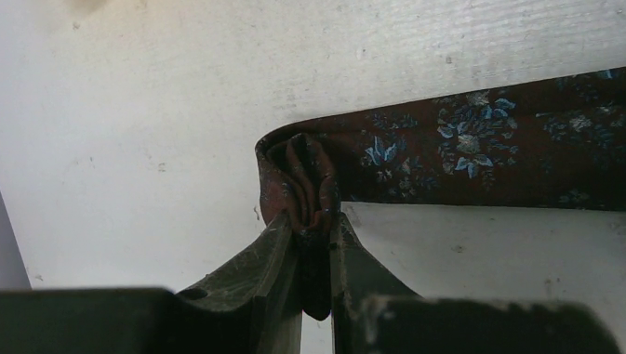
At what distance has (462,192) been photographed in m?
0.15

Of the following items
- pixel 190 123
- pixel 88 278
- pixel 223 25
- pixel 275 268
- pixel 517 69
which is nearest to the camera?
pixel 275 268

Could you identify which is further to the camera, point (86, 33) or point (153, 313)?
point (86, 33)

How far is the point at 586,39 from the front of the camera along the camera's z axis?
128 millimetres

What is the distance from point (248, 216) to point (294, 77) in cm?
8.7

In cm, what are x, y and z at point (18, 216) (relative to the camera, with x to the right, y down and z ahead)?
(-30.8, 4.1, 42.9)

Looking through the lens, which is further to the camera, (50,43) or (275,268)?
(50,43)

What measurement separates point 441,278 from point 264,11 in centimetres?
15.1

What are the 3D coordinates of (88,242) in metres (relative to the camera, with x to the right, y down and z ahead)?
(-0.195, 0.057, 0.356)

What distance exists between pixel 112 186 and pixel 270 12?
7.80 inches

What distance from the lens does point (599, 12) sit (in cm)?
12.5

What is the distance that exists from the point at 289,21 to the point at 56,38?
0.22 m

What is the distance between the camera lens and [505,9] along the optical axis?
139 millimetres

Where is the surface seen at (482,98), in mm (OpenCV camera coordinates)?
(62, -29, 145)

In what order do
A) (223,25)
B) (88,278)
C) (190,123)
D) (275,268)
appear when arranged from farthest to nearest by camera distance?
(88,278) → (190,123) → (223,25) → (275,268)

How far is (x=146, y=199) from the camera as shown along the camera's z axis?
292 mm

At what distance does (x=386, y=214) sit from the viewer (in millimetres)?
186

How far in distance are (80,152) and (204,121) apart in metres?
0.15

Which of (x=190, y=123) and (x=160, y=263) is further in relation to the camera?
(x=160, y=263)

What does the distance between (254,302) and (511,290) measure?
0.13m

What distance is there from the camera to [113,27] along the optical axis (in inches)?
10.42

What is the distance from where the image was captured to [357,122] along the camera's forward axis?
17.5 cm

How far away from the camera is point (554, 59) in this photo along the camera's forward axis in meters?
0.14
